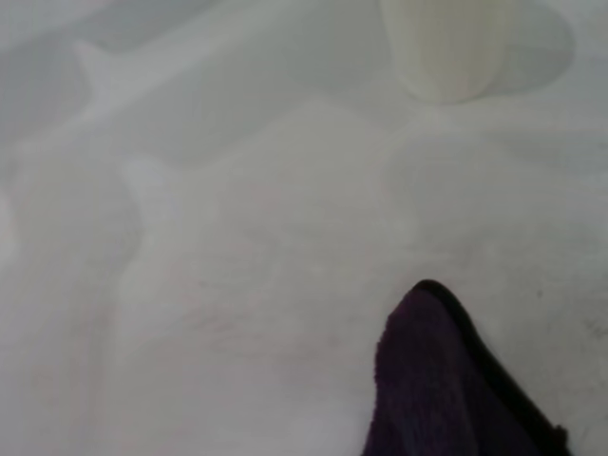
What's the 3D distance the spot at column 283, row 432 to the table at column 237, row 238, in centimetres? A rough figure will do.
Approximately 9 cm.
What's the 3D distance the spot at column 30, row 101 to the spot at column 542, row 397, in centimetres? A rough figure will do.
Approximately 29 cm.
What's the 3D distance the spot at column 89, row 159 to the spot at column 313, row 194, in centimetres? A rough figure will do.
Approximately 12 cm.
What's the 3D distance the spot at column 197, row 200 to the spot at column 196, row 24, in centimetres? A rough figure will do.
Approximately 13 cm.
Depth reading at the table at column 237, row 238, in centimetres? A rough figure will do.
Approximately 25 cm.
